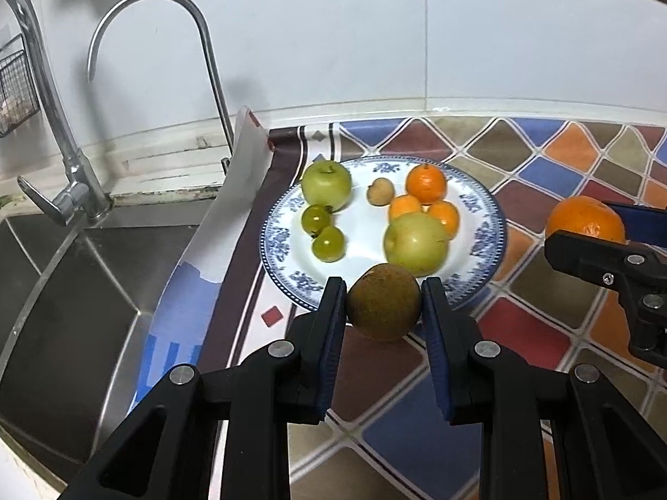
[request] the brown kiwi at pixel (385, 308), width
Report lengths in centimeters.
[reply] 2.8 cm.
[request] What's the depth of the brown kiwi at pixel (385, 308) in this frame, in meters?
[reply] 0.108 m.
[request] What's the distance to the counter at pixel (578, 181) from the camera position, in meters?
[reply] 0.356 m.
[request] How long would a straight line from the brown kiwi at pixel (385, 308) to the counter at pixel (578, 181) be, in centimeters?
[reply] 34.7 cm.
